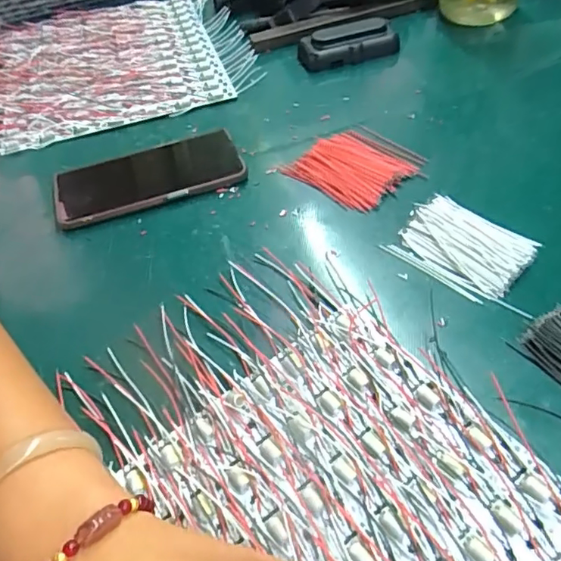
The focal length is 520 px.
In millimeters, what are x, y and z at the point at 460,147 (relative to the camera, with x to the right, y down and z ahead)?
(157, -116, 453)

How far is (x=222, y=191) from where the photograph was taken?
450mm

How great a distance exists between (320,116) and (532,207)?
0.216 meters

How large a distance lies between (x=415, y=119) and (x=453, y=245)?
6.56 inches

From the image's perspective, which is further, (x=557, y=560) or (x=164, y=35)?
(x=164, y=35)

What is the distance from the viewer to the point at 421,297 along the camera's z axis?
35.9 centimetres

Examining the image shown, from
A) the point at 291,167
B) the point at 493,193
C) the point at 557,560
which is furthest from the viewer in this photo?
the point at 291,167

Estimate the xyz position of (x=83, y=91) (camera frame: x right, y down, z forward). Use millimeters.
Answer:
(-215, -207, 569)

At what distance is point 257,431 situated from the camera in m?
0.304

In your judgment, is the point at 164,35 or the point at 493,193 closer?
the point at 493,193

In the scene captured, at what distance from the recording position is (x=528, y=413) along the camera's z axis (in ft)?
0.980

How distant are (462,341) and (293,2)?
475 millimetres

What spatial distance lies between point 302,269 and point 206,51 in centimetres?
36.6

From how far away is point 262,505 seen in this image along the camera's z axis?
0.908 feet

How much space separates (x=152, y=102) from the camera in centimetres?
54.3

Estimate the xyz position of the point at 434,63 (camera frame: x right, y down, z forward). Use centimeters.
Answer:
(16.4, -23.0, 55.2)

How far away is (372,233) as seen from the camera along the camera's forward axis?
0.401 m

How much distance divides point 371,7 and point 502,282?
0.399m

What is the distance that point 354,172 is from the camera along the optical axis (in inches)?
17.26

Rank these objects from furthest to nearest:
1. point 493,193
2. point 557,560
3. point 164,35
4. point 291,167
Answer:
1. point 164,35
2. point 291,167
3. point 493,193
4. point 557,560

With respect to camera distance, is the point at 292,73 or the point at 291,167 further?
the point at 292,73

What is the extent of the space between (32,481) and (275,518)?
12.1 cm

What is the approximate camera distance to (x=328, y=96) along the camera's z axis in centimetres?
52.8
